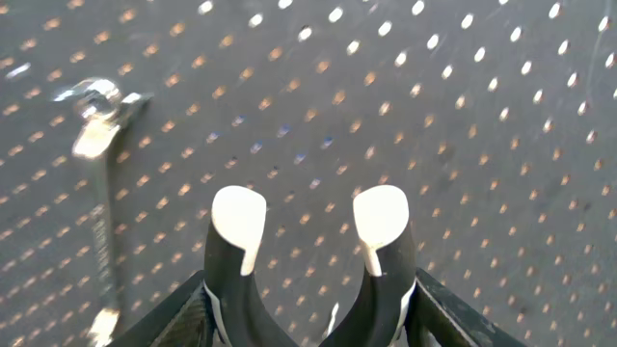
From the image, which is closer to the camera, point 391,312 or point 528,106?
point 391,312

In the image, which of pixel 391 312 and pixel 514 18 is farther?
pixel 514 18

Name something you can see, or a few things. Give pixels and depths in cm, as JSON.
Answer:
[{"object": "pegboard", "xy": [482, 115], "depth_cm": 17.4}]

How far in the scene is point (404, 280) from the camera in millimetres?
78

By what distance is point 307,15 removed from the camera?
0.160 meters

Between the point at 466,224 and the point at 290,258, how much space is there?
11.5 cm

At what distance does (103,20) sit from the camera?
0.162 m

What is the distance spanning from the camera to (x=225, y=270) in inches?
3.02

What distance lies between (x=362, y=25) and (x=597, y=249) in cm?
20.6

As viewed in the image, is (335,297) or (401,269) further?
(335,297)

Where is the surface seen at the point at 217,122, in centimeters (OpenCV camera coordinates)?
(-4.8, -2.9, 17.9)

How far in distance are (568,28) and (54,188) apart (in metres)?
0.308

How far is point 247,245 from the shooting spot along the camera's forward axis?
0.074m

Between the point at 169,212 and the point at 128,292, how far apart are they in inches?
3.09

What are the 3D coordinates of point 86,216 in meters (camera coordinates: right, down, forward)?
(-0.141, 0.028, 0.203)

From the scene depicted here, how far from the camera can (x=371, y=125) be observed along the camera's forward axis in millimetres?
177

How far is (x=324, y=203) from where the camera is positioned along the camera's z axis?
0.637 feet

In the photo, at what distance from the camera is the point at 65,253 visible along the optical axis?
0.215m
